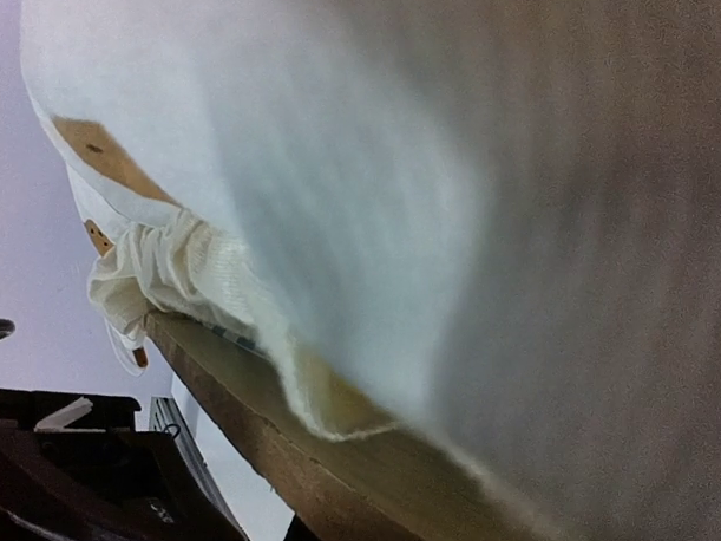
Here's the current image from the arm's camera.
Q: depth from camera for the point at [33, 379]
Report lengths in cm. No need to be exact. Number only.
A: 52
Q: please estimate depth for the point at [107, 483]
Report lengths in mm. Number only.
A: 95
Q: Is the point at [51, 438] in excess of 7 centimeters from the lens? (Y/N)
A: Y
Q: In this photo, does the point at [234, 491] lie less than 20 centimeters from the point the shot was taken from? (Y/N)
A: N
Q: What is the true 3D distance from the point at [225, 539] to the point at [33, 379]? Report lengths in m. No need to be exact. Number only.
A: 0.71
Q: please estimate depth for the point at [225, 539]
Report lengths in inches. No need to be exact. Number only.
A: 3
